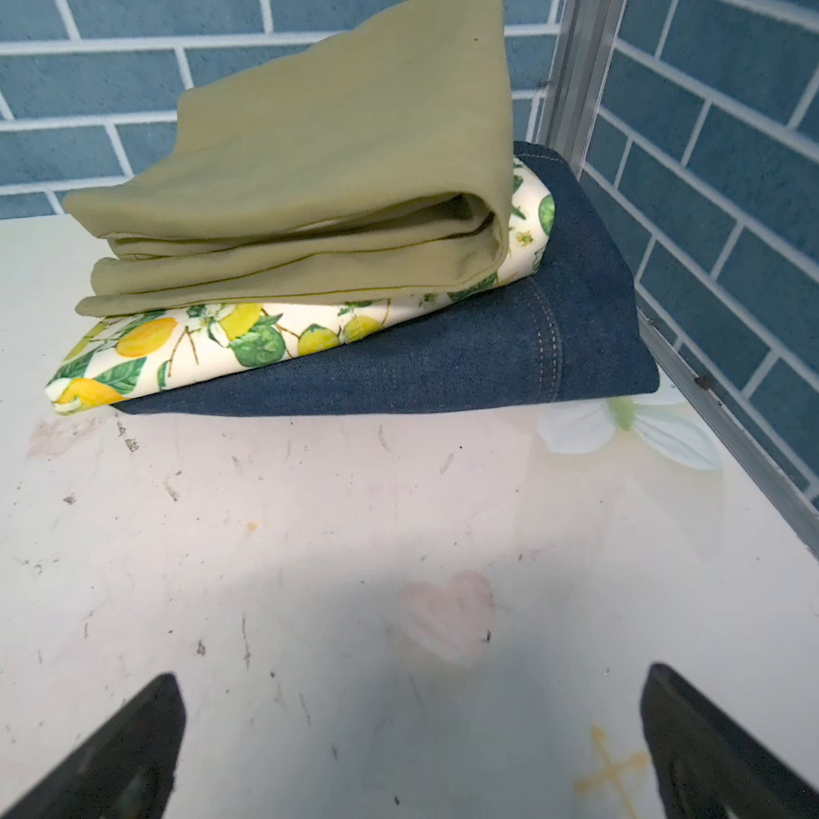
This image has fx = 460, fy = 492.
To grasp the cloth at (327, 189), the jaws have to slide left.
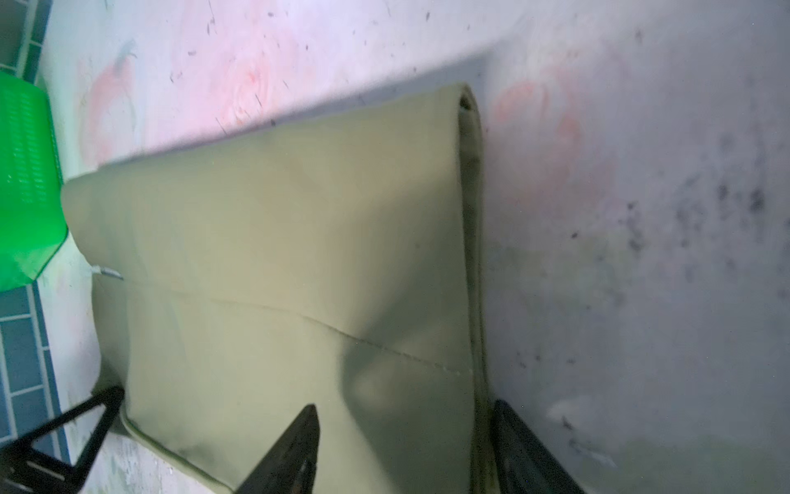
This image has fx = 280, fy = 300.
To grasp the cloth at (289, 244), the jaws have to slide left.
